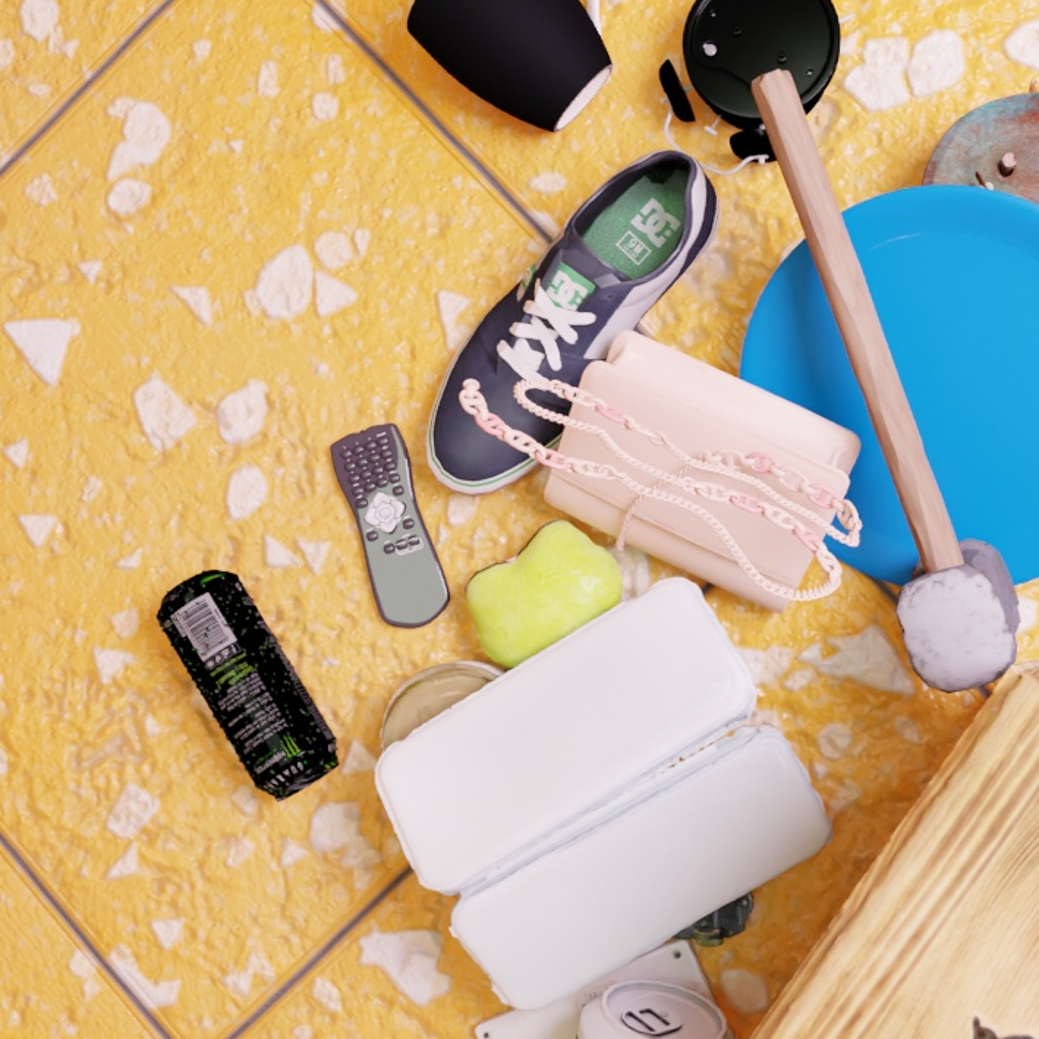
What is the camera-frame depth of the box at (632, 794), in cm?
72.0
